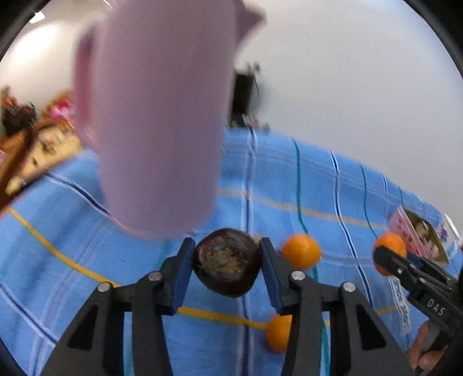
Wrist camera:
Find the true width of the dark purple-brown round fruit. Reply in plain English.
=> From the image, the width of the dark purple-brown round fruit is estimated at 0.042 meters.
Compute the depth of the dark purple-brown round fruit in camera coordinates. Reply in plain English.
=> The distance from the camera to the dark purple-brown round fruit comes out to 0.099 meters.
